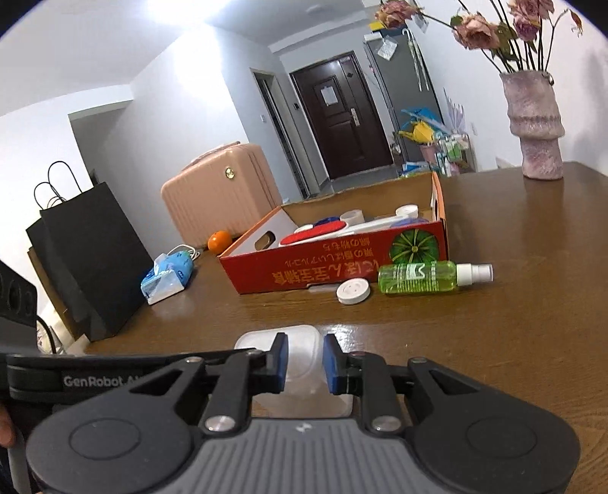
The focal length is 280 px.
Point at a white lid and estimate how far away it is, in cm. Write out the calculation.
Pixel: (353, 290)
Edges: (337, 296), (369, 286)
Size in pixels = √((369 - 337)² + (296 - 286)²) = 34 px
True size ≈ 3.9 cm
Distance = focal length × true size / size in pixels = 280 × 3.9 / 34 = 32.1 cm
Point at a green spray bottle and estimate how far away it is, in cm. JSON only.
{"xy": [433, 276], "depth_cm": 26.6}
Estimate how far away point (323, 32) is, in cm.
318.1
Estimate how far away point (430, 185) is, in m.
0.442
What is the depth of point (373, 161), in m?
4.407
